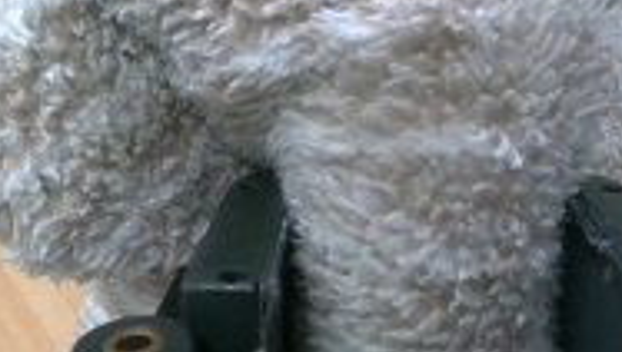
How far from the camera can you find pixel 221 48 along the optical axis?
9.2 centimetres

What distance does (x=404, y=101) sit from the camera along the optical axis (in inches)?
3.47

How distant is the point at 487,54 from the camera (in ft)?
0.287

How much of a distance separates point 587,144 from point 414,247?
3.4 centimetres

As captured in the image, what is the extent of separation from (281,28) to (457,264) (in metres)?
0.036

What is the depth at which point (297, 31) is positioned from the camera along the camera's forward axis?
9.0 centimetres

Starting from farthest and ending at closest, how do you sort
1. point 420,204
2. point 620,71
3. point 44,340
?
1. point 44,340
2. point 620,71
3. point 420,204

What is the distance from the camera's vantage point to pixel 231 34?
92 mm

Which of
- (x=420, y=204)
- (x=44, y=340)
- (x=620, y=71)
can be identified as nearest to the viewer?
(x=420, y=204)

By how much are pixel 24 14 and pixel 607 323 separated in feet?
0.269

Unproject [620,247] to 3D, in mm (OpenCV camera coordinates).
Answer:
(36, 8, 81)

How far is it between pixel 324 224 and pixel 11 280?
23.6 centimetres

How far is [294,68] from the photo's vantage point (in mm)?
90

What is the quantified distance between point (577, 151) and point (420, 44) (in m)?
0.029

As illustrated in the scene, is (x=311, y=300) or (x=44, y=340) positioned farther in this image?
(x=44, y=340)

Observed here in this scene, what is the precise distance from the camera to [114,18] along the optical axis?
97mm

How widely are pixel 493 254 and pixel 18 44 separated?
6.7 centimetres

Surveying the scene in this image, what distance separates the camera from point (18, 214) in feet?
0.325

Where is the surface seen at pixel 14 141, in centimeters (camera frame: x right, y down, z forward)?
(-3.9, -0.5, 9.8)

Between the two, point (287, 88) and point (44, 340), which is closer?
point (287, 88)

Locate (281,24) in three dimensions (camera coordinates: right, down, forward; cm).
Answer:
(-0.4, -1.9, 9.0)

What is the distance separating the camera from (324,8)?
0.089 m
